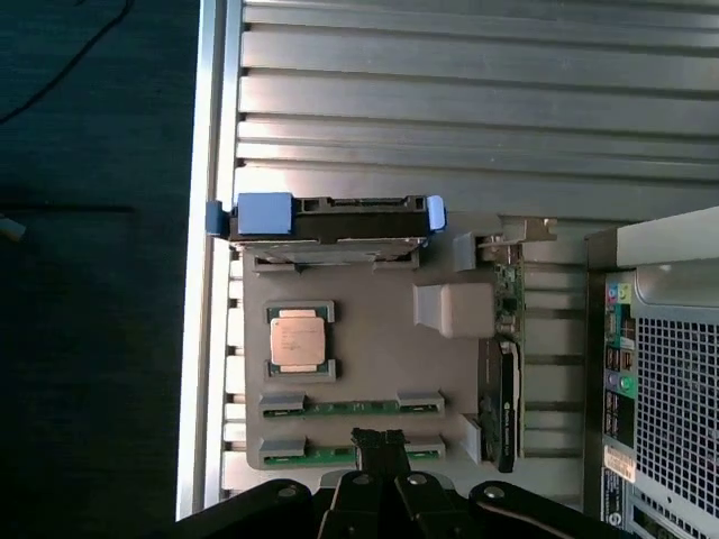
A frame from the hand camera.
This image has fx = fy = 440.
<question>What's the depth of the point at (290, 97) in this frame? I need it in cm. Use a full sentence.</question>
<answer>The distance from the camera to the point at (290, 97) is 38 centimetres.</answer>
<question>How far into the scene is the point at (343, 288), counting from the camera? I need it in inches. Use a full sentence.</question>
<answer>Relative to the camera, the point at (343, 288) sits at a depth of 15 inches.</answer>
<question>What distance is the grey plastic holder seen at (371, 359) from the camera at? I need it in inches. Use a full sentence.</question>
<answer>From the lens, the grey plastic holder seen at (371, 359) is about 14 inches away.</answer>
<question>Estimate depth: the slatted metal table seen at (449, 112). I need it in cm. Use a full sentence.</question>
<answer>The distance from the camera to the slatted metal table seen at (449, 112) is 39 centimetres.</answer>
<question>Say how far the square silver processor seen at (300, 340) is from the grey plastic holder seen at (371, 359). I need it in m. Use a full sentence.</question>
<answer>The real-world distance between the square silver processor seen at (300, 340) and the grey plastic holder seen at (371, 359) is approximately 0.06 metres.</answer>
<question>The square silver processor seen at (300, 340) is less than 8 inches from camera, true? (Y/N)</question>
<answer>N</answer>
